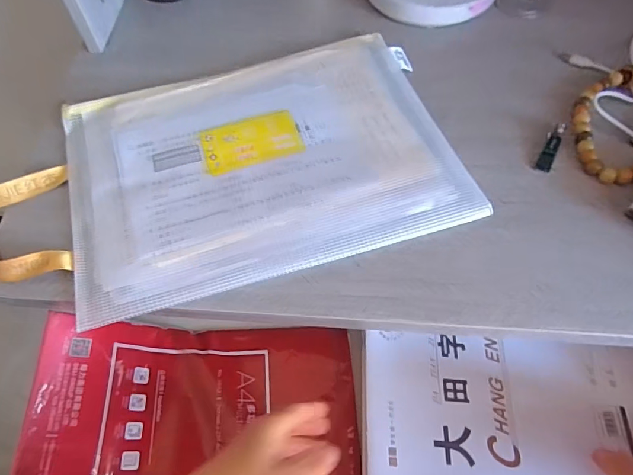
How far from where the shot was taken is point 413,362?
389 mm

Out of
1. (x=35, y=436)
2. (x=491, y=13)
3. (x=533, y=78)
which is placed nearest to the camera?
(x=35, y=436)

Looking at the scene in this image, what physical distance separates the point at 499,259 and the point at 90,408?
1.188 feet

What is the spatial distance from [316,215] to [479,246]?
0.132m

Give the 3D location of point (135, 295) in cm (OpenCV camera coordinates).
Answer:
(-14.0, 4.5, 29.1)

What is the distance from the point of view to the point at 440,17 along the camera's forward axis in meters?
0.472

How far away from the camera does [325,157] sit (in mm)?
366

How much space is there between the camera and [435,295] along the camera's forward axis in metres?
0.310

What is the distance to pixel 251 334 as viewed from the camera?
406 millimetres

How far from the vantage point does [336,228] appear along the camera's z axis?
0.327 metres

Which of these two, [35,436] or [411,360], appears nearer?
[35,436]

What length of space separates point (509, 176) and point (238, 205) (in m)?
0.236

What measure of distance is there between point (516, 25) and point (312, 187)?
0.316 meters

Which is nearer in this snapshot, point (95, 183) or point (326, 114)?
point (95, 183)

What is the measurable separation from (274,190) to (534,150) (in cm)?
23.4

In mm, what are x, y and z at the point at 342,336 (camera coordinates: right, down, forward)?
(26, 103, 407)

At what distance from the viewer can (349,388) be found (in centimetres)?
38.0

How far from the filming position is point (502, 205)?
356 millimetres

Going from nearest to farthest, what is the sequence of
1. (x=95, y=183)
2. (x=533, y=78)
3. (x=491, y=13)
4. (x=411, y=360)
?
(x=95, y=183)
(x=411, y=360)
(x=533, y=78)
(x=491, y=13)

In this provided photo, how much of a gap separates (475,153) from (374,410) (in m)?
0.250

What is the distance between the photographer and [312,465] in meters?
0.259

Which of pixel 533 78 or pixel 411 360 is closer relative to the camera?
pixel 411 360

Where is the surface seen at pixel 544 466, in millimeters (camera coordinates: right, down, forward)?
(193, 197, 349)
